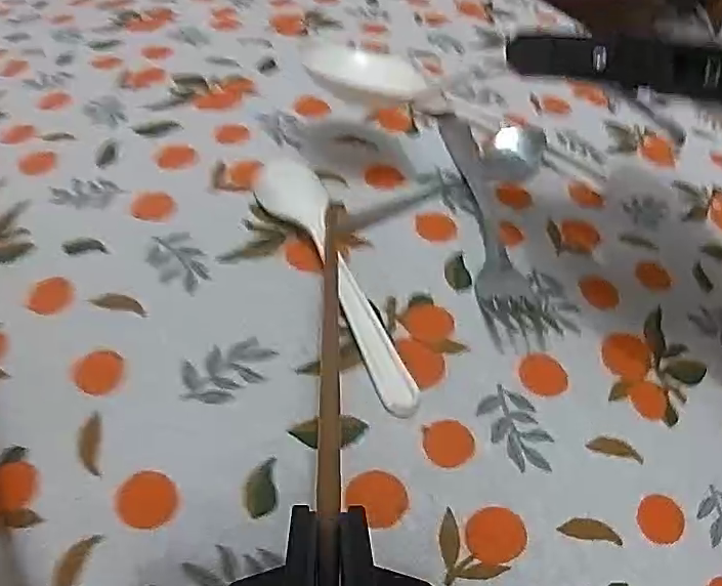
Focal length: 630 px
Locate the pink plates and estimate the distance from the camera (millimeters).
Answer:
can't see any pink plates
